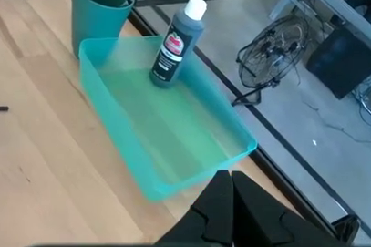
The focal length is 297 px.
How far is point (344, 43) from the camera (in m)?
2.515
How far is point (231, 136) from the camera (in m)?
0.529
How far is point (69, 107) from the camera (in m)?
0.426
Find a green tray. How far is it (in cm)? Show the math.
Location: (189, 145)
Opposite edges: (122, 36), (205, 177)
Apparent size = sqrt((205 - 122)^2 + (177 - 36)^2) = 164 px
Physical size: about 25.6 cm
Distance = focal length * physical size / apparent size = 297 * 25.6 / 164 = 46.4 cm
